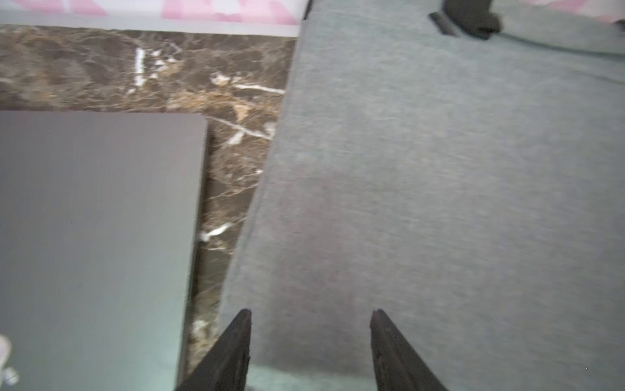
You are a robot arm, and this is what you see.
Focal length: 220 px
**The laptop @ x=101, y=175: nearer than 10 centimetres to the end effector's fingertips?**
no

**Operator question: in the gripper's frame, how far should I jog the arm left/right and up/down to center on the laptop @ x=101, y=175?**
14.9 centimetres to the left, 3.1 centimetres up

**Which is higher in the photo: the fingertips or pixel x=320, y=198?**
pixel x=320, y=198

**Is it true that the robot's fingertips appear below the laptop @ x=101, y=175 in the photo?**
yes

